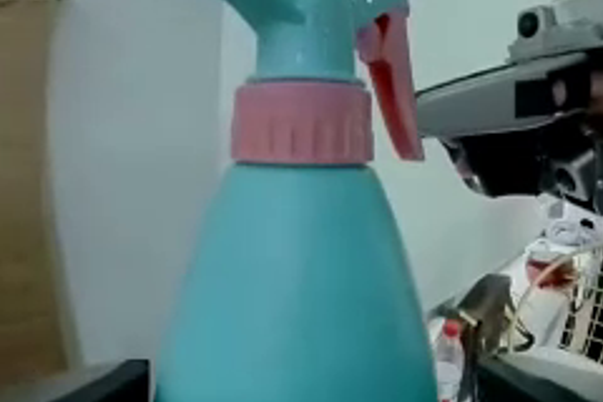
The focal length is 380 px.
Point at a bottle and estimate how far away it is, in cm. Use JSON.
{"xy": [292, 390], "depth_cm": 6.0}
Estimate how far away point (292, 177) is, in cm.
6.8
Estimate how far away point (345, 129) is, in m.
0.07
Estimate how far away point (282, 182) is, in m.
0.07
